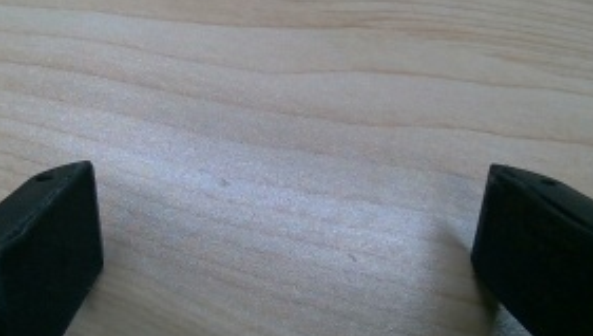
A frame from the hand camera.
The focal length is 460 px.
Which is nearer to the camera, would you say: the surface at (570,203) or the surface at (281,237)?
Answer:
the surface at (570,203)
Who's closer to the camera, the surface at (326,322) or the surface at (3,75)?
Answer:
the surface at (326,322)
Please tell me the depth of the surface at (467,182) as seen from the camera. Roughly is fine.
Answer:
0.11 metres
